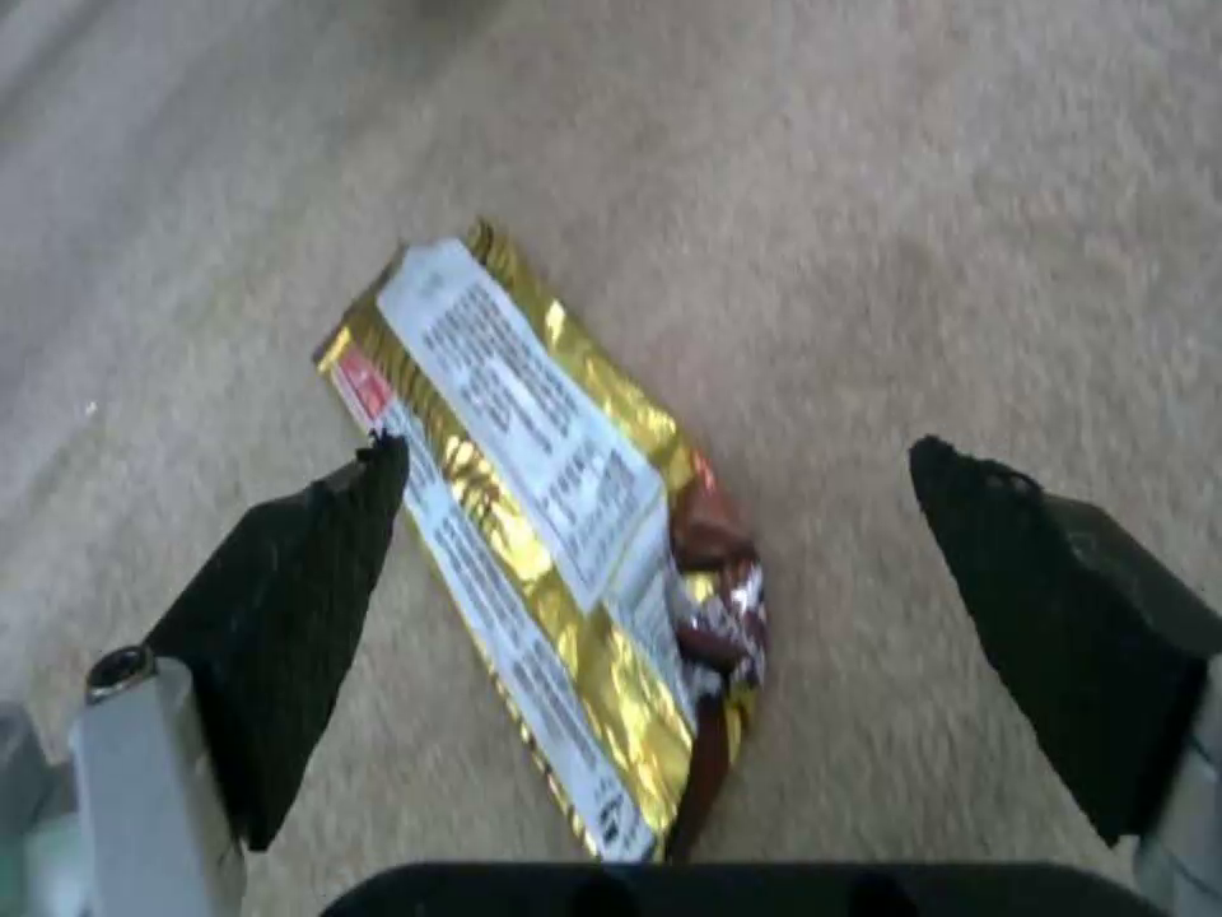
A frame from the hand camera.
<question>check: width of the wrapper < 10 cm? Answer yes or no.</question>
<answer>Yes.</answer>
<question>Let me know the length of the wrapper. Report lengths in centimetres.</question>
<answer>17.0 cm.</answer>
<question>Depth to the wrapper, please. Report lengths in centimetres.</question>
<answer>16.1 cm.</answer>
